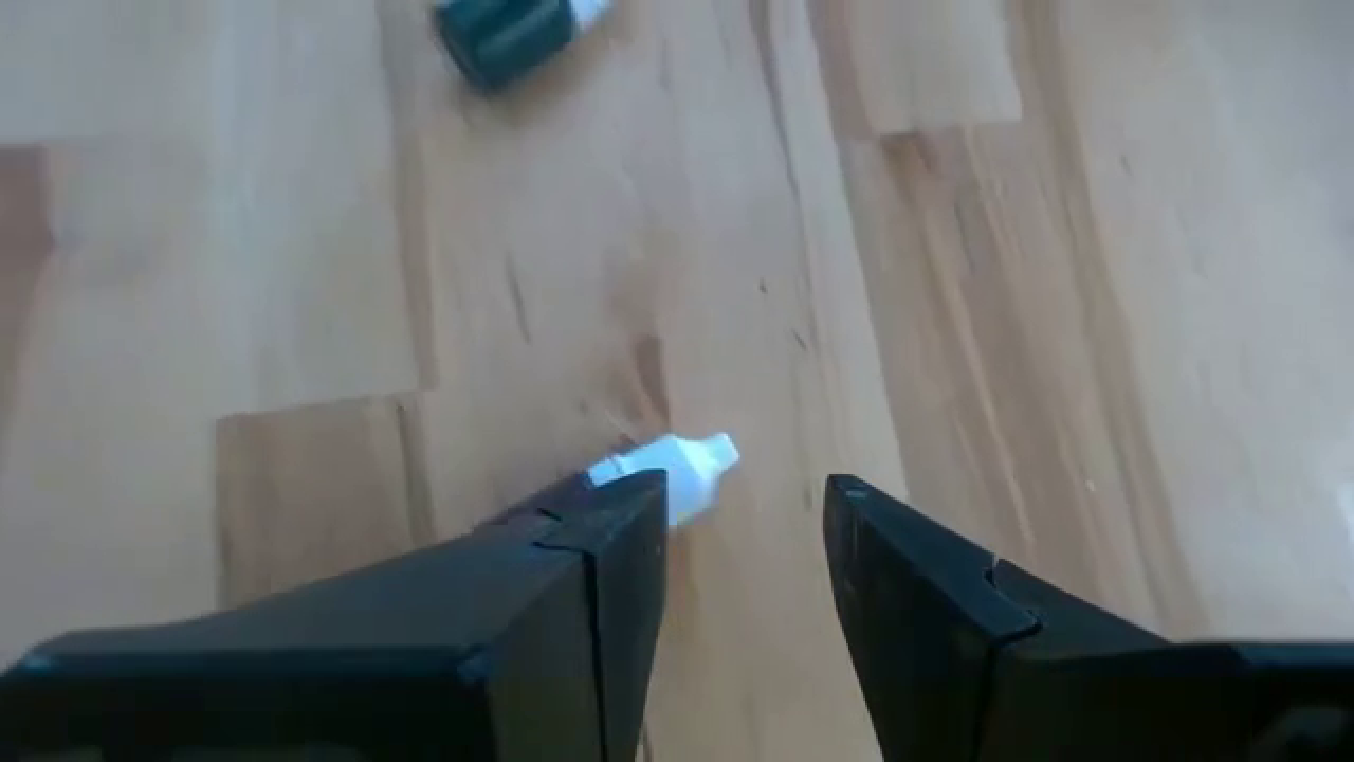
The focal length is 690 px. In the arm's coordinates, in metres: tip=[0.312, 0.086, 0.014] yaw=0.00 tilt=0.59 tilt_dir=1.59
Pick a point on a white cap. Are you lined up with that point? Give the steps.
White cap: at (692, 462)
Where the gripper would land: (746, 508)
Error right in the picture: about -0.010 m
Error up in the picture: about 0.008 m
Picture right, in the arm's axes = (cos(yaw), sin(yaw)) = (cos(0.00), sin(0.00)) = (1.000, 0.000)
Picture up, in the arm's axes = (-sin(yaw), cos(yaw)) = (0.000, 1.000)
Move = error right * picture right + error up * picture up = -0.010 * (1.000, 0.000) + 0.008 * (0.000, 1.000) = (-0.010, 0.008) m
Goal = tip + move = (0.312, 0.086) + (-0.010, 0.008) = (0.302, 0.094) m
Length of the move = sqrt((-0.010)^2 + 0.008^2) = 0.013 m
Lined up (within 0.02 m)? 0.013 < 0.02, so yes
